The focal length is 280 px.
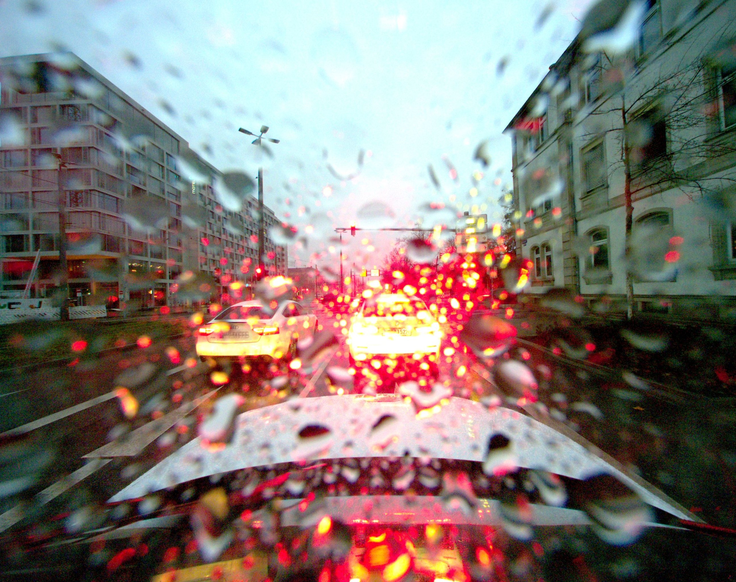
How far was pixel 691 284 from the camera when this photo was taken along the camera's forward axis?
847cm

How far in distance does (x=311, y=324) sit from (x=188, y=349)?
3466mm

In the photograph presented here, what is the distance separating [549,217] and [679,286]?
724cm

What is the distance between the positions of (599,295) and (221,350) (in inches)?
568

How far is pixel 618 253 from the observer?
11017mm

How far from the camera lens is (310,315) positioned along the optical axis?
26.9 feet

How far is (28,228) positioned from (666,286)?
6843cm

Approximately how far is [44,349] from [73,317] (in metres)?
19.4

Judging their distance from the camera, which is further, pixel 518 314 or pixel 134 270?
pixel 134 270

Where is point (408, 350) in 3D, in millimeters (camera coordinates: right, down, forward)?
(643, 1087, 4971)

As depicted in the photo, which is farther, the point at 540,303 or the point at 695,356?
the point at 540,303

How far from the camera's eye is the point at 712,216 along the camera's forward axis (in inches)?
308

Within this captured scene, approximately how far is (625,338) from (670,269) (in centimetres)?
614

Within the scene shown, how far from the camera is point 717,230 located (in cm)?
775

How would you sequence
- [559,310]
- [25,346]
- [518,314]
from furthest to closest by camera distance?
[518,314] → [559,310] → [25,346]

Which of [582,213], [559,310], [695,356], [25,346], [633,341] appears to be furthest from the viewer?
[559,310]

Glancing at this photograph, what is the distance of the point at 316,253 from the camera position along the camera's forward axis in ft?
159

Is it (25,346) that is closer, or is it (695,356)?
(695,356)

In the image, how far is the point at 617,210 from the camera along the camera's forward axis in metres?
10.9

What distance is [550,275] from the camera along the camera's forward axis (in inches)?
607

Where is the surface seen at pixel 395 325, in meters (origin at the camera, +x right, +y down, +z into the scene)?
(0.40, 0.64, 4.96)

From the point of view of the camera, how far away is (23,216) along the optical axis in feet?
132

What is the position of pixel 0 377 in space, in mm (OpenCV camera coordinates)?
(-7016, 1644, 5191)
